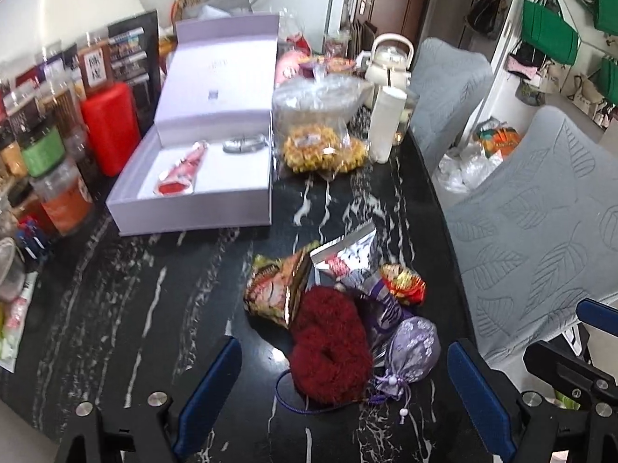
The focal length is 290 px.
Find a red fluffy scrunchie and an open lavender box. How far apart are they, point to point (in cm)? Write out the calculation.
Red fluffy scrunchie: at (332, 350), depth ≈ 21.8 cm
Open lavender box: at (203, 178), depth ≈ 38.9 cm
Gap in the image plane ≈ 28.2 cm
Depth gap = 38.9 − 21.8 = 17.1 cm
Total distance = √(gap in the image plane² + depth gap²) = √(28.2² + 17.1²) = 33.0 cm
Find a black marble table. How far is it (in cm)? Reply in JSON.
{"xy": [133, 299], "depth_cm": 26.1}
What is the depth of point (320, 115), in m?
0.41
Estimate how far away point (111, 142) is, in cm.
32.9
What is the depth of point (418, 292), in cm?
28.3
